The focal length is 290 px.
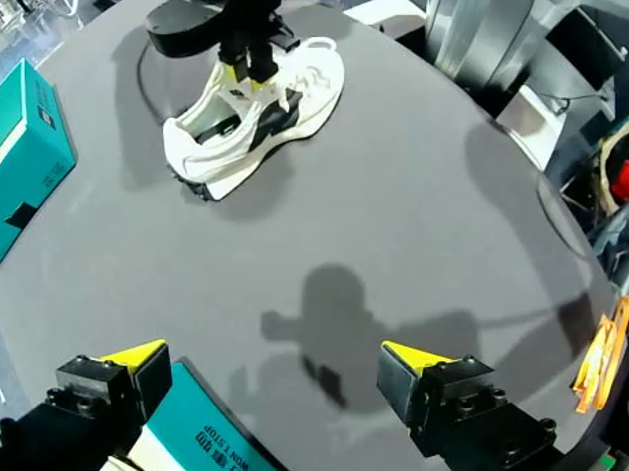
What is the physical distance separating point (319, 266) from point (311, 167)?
13.2 cm

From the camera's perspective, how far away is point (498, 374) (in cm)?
31.2

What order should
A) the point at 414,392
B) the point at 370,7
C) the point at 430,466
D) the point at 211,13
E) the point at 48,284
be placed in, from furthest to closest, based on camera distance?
the point at 370,7
the point at 48,284
the point at 430,466
the point at 211,13
the point at 414,392

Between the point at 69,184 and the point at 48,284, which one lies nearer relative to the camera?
the point at 48,284

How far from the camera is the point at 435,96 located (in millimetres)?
422

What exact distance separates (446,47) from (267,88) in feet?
2.100

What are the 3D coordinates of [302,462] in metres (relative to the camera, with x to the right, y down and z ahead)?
(-0.008, 0.282, 0.281)

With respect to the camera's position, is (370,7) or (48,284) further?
(370,7)

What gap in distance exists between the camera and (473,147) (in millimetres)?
398

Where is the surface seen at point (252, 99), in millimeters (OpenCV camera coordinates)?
(-68, -158, 304)

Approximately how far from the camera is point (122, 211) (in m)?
0.360

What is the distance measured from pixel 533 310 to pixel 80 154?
804 mm

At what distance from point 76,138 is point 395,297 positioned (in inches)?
24.33

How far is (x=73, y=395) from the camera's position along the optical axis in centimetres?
5.0

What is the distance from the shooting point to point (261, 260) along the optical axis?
13.68 inches

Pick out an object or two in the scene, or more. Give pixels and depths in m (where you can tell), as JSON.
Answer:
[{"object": "white lace-up sneaker", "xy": [251, 121]}, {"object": "teal cardboard shoebox", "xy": [229, 464], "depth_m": 0.214}]

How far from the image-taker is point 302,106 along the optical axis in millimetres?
357

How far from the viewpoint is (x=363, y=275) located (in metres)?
0.345
